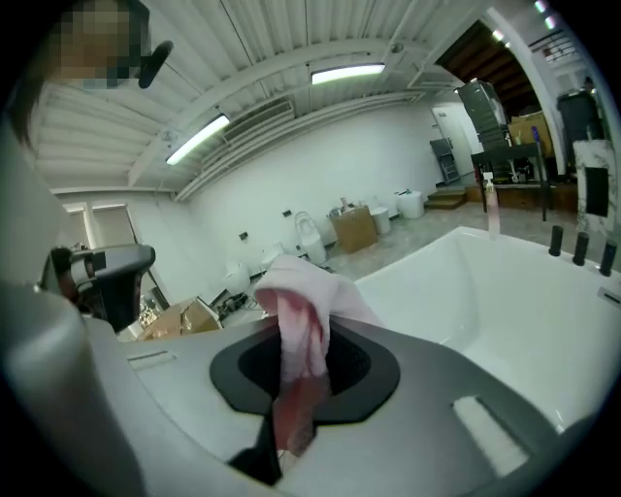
the spot at pixel (x=254, y=257) distance from the spot at pixel (x=262, y=116) (m) ... 2.79
the spot at pixel (x=306, y=240) → the spot at pixel (x=217, y=162) length (m) ... 2.27
closer to viewer the spot at pixel (x=306, y=240) vs the spot at pixel (x=253, y=240) ... spot at pixel (x=306, y=240)
viewer distance to the spot at pixel (x=262, y=116) (m) ... 1.87
the spot at pixel (x=360, y=198) → the spot at pixel (x=253, y=240) length (m) ... 2.48
the spot at pixel (x=254, y=257) depth estimate (m) ... 3.22
depth at the spot at pixel (x=360, y=198) (m) ... 2.89
camera depth of the spot at pixel (x=217, y=162) (m) ... 2.30
